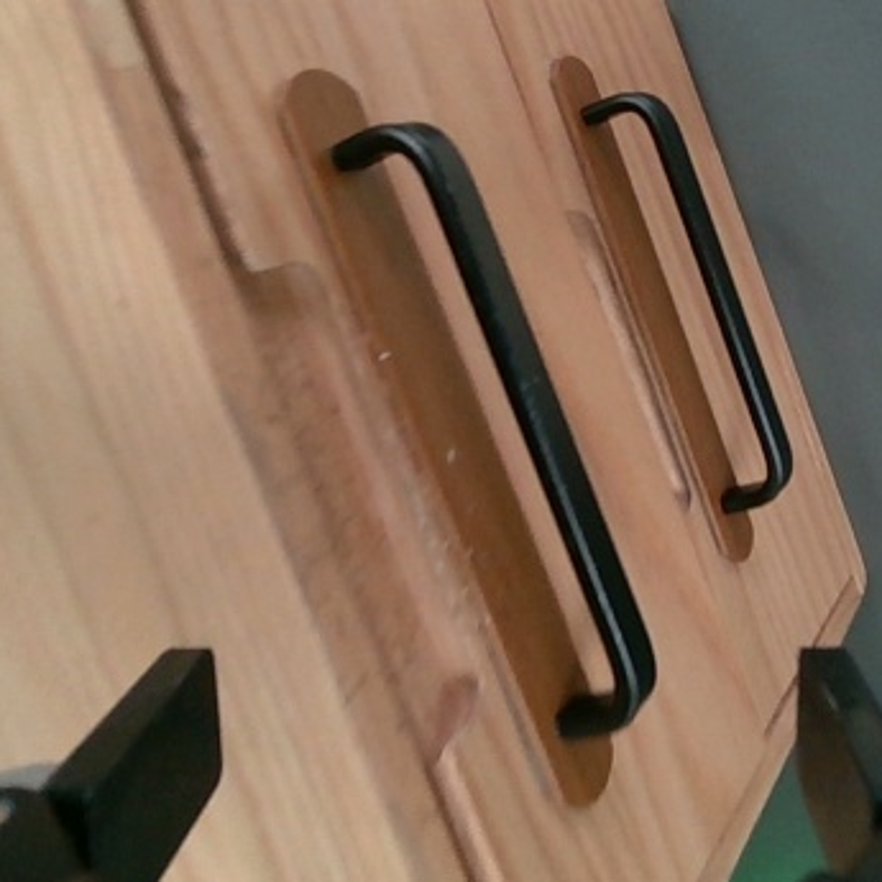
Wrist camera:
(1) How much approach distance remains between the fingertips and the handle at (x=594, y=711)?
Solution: approximately 9.7 cm
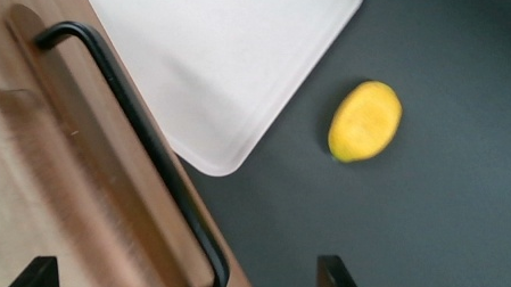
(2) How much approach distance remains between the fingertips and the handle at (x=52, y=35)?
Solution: approximately 7.5 cm
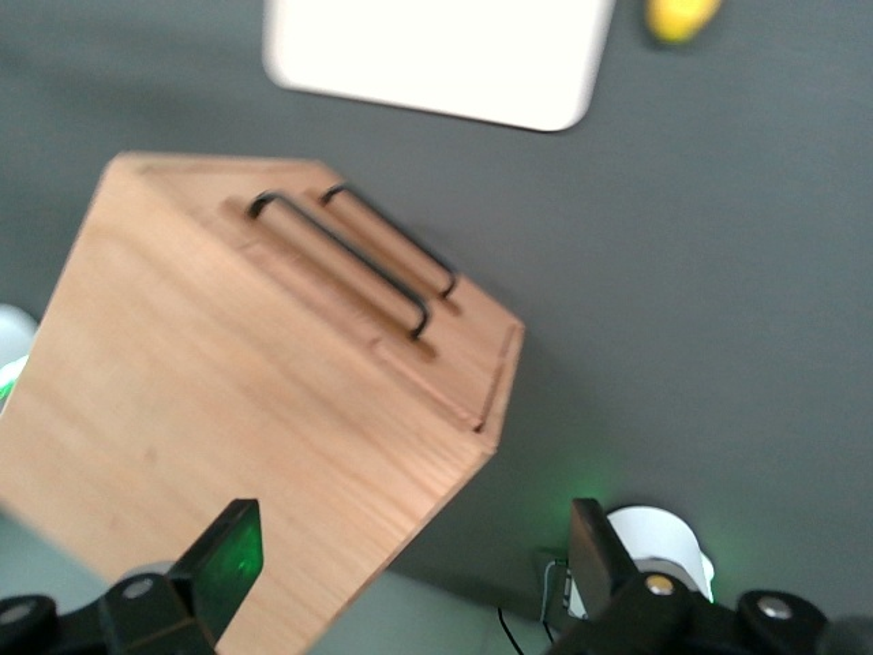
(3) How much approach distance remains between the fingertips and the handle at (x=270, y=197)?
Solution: approximately 26.5 cm
